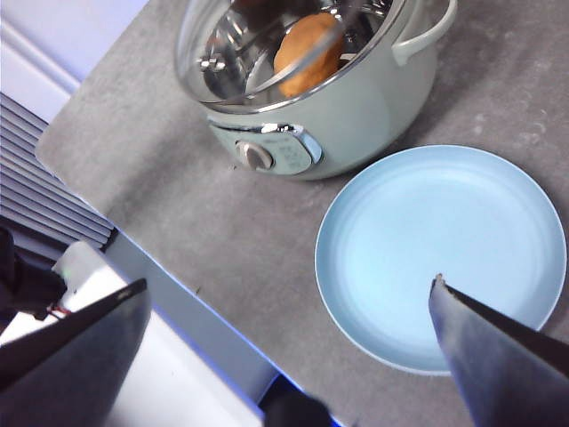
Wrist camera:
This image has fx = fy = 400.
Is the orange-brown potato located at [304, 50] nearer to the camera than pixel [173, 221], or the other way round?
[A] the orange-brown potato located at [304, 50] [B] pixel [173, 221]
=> A
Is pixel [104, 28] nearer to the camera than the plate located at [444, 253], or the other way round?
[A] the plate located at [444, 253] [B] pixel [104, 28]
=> A
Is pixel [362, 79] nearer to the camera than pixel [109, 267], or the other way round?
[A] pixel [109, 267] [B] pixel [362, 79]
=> B
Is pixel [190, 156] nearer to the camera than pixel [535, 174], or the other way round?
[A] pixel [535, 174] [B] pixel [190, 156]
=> A
